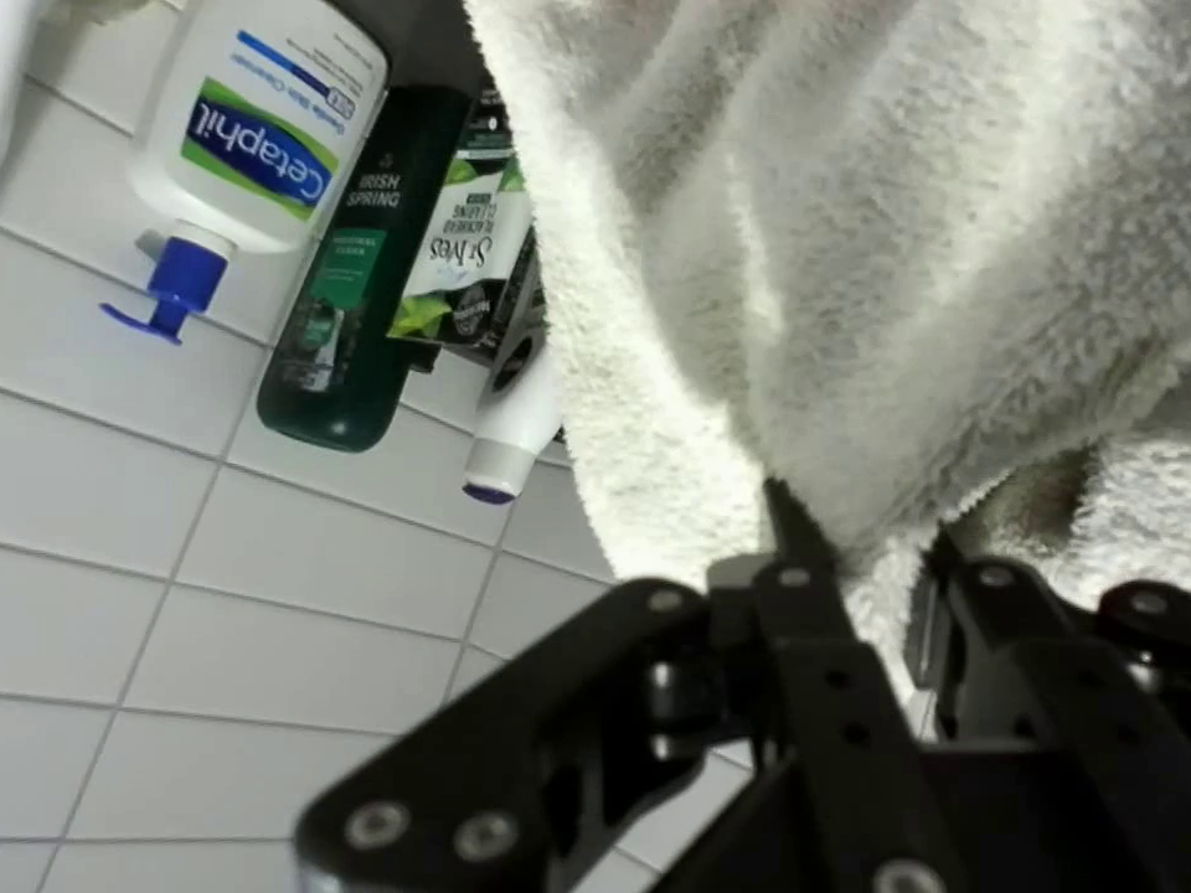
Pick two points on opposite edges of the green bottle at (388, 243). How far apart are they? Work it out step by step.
Physical span ≈ 22.6 cm
Endpoints: (309, 443), (451, 87)
Span in pixels = sqrt((451 - 309)^2 + (443 - 87)^2) = 383 px
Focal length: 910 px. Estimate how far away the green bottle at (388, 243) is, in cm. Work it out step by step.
Depth = focal length * physical span / span in pixels = 910 * 22.6 / 383 = 53.7 cm
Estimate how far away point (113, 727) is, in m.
0.513
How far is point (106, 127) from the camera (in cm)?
46.8
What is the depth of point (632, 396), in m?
0.184
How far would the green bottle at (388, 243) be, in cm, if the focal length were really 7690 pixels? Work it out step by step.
Depth = focal length * physical span / span in pixels = 7690 * 22.6 / 383 = 453.8 cm
